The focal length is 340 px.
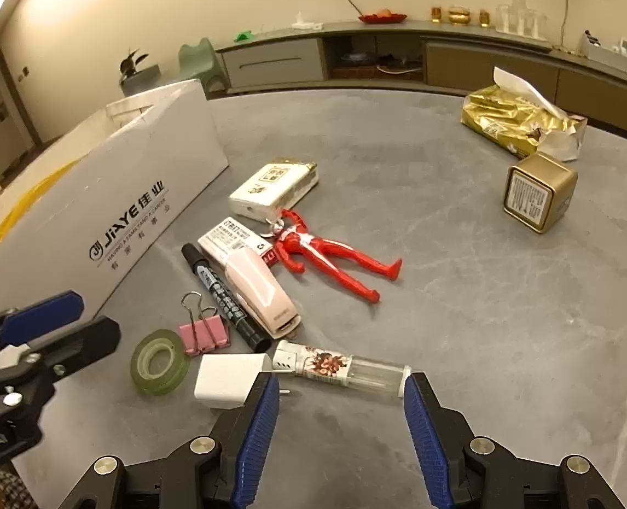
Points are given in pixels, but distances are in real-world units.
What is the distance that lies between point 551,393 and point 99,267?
36.3cm

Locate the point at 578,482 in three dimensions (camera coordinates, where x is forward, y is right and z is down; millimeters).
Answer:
(46, 61, 51)

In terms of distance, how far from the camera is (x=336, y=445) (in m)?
0.159

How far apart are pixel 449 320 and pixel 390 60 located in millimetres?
1655

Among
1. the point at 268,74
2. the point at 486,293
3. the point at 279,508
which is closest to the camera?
the point at 279,508

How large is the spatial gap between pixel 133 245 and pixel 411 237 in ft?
0.844

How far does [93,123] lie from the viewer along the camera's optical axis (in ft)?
1.327

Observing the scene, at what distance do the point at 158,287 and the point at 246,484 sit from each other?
24.3 centimetres

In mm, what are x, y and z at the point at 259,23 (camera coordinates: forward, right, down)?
(1699, -353, -1423)

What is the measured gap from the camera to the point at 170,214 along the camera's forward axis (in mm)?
338

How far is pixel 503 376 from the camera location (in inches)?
6.46

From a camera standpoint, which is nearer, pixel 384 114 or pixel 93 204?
pixel 93 204

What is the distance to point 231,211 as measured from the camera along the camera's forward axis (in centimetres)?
33.2

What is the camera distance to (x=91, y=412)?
19.8 centimetres

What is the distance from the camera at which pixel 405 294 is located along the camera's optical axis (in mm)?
220

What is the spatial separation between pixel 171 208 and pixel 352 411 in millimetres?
275

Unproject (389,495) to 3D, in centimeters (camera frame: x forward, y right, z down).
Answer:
(13.4, 3.6, 11.9)

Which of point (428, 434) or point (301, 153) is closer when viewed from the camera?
point (428, 434)

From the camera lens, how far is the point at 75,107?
296.8 cm

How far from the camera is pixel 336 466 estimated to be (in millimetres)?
150

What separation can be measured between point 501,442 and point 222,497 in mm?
151

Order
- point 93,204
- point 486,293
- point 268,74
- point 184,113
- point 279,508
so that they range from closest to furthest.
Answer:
1. point 279,508
2. point 486,293
3. point 93,204
4. point 184,113
5. point 268,74

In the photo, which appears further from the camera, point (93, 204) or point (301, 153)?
point (301, 153)
